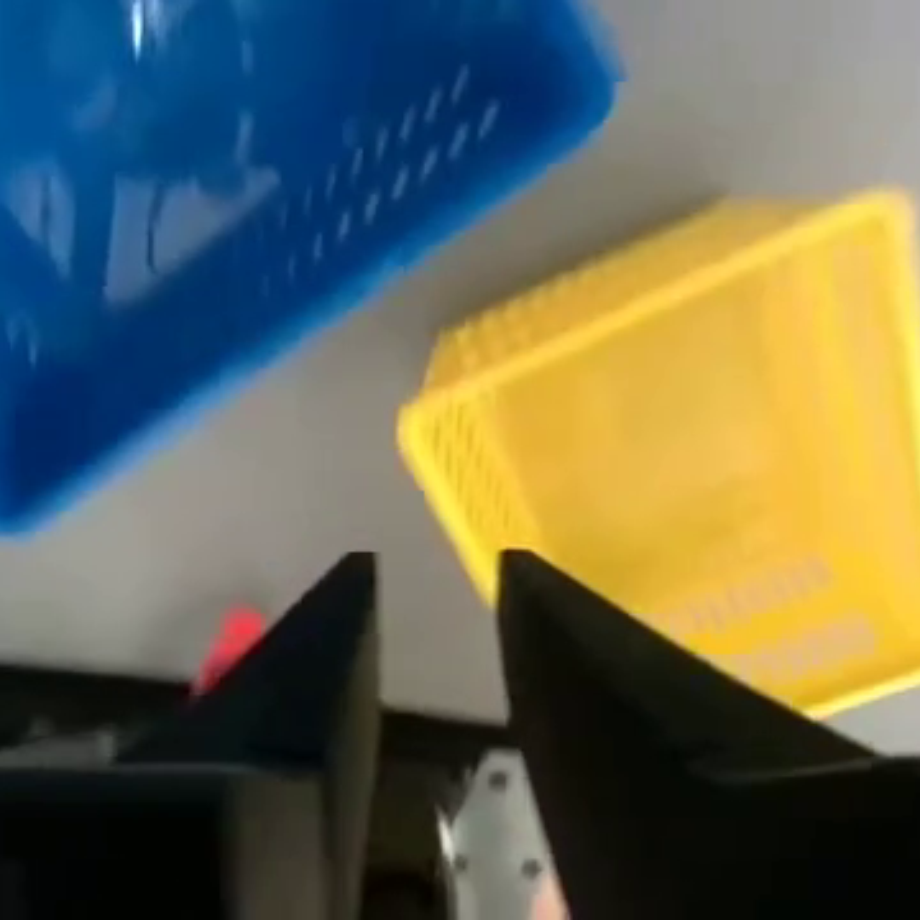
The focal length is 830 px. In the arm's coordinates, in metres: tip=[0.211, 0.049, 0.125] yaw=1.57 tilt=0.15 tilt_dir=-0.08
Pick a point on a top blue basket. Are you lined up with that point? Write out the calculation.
Top blue basket: at (16, 208)
Where the gripper would land: (424, 278)
Gap right in the picture ≈ -0.103 m
Gap up in the picture ≈ 0.022 m
Picture right, in the arm's axes = (cos(yaw), sin(yaw)) = (cos(1.57), sin(1.57)) = (0.001, 1.000)
Picture up, in the arm's axes = (-sin(yaw), cos(yaw)) = (-1.000, 0.001)
Move = gap right × picture right + gap up × picture up = -0.103 × (0.001, 1.000) + 0.022 × (-1.000, 0.001) = (-0.022, -0.103) m
New position = tip + move = (0.211, 0.049) + (-0.022, -0.103) = (0.189, -0.054) m
Length of the move = √((-0.022)² + (-0.103)²) = 0.105 m
Lined up (within 0.02 m)? 0.105 ≥ 0.02, so no
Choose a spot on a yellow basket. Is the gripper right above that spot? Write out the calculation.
Yellow basket: at (670, 422)
Where the gripper would land: (424, 278)
Gap right in the picture ≈ 0.076 m
Gap up in the picture ≈ -0.047 m
Picture right, in the arm's axes = (cos(yaw), sin(yaw)) = (cos(1.57), sin(1.57)) = (0.001, 1.000)
Picture up, in the arm's axes = (-sin(yaw), cos(yaw)) = (-1.000, 0.001)
Move = gap right × picture right + gap up × picture up = 0.076 × (0.001, 1.000) + (-0.047) × (-1.000, 0.001) = (0.047, 0.076) m
New position = tip + move = (0.211, 0.049) + (0.047, 0.076) = (0.258, 0.125) m
Length of the move = √(0.047² + 0.076²) = 0.089 m
Lined up (within 0.02 m)? 0.089 ≥ 0.02, so no
